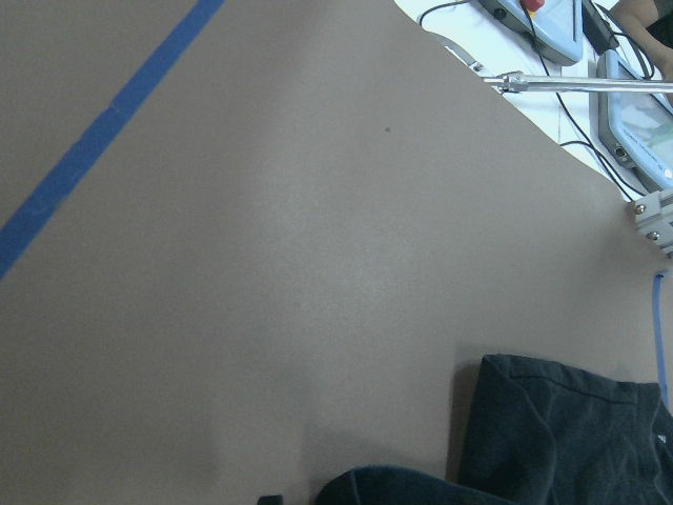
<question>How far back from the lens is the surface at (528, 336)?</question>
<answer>301mm</answer>
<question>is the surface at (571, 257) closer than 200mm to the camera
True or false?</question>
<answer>false</answer>
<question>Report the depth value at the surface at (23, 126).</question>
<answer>185mm</answer>
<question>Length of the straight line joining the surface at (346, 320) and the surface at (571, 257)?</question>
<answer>213mm</answer>
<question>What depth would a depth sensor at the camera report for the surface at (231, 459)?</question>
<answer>182mm</answer>
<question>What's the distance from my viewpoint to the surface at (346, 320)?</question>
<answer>232mm</answer>
